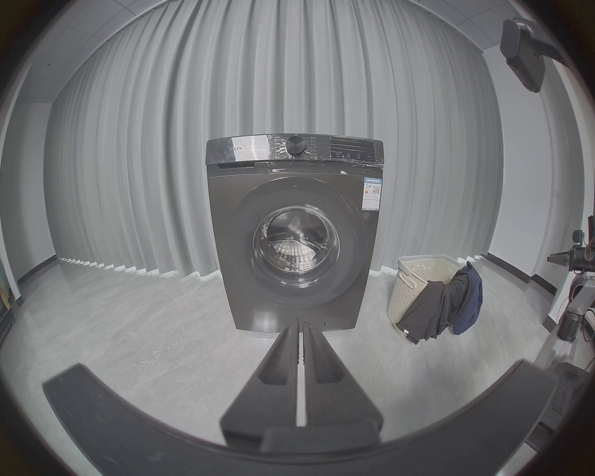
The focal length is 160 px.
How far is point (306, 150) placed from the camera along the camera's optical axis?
0.457 meters

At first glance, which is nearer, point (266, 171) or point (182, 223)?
point (266, 171)

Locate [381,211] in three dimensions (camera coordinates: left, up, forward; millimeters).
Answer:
(-617, 190, 1101)

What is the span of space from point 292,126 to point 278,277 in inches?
35.67

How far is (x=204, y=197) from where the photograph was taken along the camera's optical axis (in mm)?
1037

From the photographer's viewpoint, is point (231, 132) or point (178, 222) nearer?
point (231, 132)

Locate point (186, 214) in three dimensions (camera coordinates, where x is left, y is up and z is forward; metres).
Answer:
(0.789, 0.162, 1.003)

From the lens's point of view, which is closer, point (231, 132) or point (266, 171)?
point (266, 171)

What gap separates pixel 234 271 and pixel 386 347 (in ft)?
2.508

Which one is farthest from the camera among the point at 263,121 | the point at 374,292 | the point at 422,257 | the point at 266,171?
the point at 374,292

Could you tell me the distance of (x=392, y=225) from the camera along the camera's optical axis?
1178mm

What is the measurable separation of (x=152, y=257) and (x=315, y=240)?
1.442 meters

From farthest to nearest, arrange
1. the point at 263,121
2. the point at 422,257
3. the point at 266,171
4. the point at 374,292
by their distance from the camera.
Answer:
the point at 374,292 → the point at 263,121 → the point at 422,257 → the point at 266,171

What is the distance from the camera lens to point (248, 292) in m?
0.630

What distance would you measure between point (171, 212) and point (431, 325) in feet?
5.406

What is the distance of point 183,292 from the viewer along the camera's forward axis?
0.972 meters

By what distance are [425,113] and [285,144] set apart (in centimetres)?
132.7

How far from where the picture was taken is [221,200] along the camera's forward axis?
20.04 inches

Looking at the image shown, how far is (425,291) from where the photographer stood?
52.8cm

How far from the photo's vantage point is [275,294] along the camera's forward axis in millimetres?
591

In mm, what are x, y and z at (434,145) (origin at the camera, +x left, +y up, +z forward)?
(-1081, 727, 910)

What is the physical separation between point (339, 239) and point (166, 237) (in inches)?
52.26

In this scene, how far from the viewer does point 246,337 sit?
0.691 m
